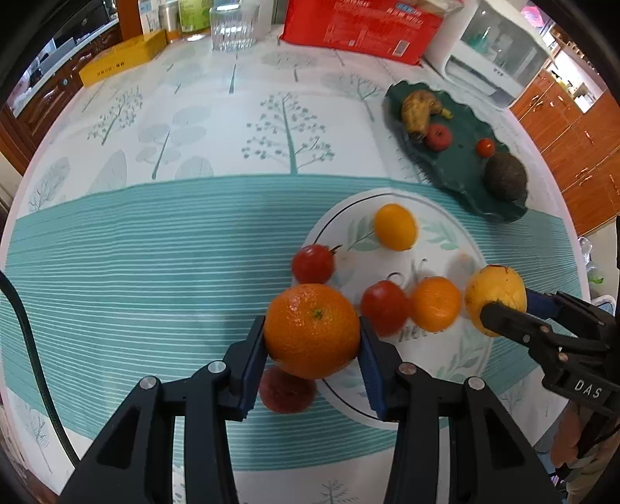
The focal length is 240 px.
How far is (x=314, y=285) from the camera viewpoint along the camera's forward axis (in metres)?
0.107

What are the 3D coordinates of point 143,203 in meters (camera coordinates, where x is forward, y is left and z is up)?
(0.163, 0.140, 0.050)

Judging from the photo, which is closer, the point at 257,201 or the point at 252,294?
the point at 252,294

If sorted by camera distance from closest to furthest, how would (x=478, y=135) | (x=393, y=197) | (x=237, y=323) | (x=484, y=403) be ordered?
1. (x=484, y=403)
2. (x=237, y=323)
3. (x=393, y=197)
4. (x=478, y=135)

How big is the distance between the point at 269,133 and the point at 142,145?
137 millimetres

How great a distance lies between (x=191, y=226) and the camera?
0.163 metres

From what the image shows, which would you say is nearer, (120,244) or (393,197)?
(120,244)

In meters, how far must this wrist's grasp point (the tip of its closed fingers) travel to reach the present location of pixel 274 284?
0.043

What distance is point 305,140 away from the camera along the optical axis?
205mm

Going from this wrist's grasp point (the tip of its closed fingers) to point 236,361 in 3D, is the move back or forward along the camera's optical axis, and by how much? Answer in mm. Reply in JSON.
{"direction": "back", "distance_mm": 52}

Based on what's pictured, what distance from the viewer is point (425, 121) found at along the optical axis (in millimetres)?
194

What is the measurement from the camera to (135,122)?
0.189 meters

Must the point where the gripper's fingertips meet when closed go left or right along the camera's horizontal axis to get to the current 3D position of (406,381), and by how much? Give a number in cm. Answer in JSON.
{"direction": "right", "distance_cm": 3.3}

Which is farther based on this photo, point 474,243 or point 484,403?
point 474,243

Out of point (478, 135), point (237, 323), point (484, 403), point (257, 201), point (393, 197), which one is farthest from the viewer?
point (478, 135)

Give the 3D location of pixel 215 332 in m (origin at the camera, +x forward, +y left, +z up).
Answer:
(0.144, 0.062, -0.046)

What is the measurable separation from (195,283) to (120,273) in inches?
2.70

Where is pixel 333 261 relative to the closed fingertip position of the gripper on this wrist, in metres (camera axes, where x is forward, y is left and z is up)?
(0.023, -0.016, 0.036)

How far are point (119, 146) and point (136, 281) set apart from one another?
0.165m

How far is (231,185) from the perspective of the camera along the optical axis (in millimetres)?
179

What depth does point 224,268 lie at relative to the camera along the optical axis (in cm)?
15.9

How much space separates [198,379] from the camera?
66 millimetres

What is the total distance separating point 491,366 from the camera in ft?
0.544

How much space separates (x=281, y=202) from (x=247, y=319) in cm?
9.2

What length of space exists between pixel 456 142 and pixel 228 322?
0.335 meters

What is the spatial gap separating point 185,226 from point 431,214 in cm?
21.5

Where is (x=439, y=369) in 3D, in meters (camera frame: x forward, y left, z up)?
(0.158, -0.106, -0.087)
